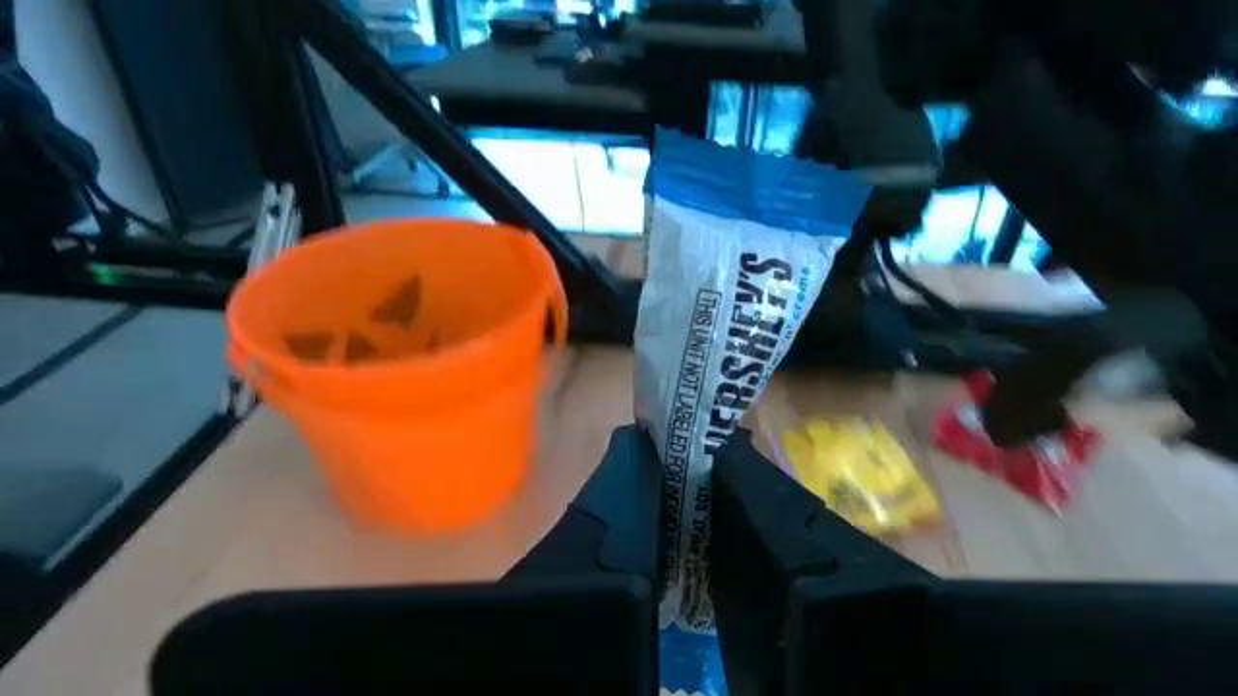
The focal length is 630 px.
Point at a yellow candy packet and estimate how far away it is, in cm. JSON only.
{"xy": [854, 464], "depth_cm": 34.8}
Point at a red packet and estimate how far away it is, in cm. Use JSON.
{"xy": [1041, 464], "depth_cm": 35.2}
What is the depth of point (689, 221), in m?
0.085
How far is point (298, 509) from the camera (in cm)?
32.7
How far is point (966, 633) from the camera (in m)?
0.035
